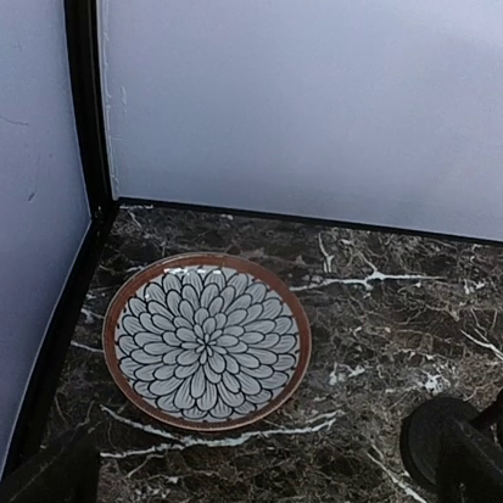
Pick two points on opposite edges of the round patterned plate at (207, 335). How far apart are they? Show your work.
Real size ≈ 20.1 cm
Opposite edges: (104, 342), (309, 342)
Apparent size = 309 - 104 = 205 px
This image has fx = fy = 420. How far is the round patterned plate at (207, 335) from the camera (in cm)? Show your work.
Distance from the camera = focal length · real size / apparent size = 420 · 20.1 / 205 = 41.2 cm
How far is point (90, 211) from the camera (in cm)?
58.9
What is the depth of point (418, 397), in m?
0.404
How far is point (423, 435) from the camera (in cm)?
35.4
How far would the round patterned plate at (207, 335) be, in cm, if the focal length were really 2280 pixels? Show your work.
Distance from the camera = focal length · real size / apparent size = 2280 · 20.1 / 205 = 223.6 cm
